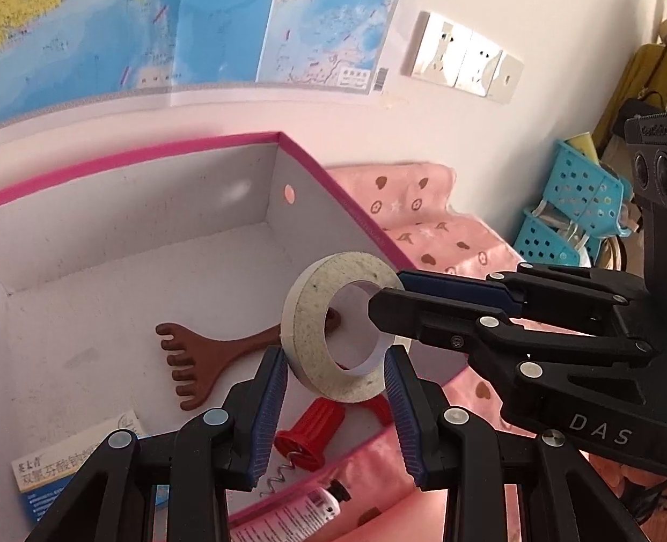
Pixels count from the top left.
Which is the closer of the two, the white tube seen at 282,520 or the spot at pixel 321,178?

the white tube seen at 282,520

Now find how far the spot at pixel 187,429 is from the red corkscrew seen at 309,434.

131 mm

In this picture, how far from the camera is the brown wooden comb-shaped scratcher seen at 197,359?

210 mm

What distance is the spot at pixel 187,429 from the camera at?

71 mm

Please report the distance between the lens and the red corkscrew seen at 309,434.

185 mm

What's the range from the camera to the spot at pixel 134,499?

50 mm

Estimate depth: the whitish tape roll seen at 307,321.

115 mm

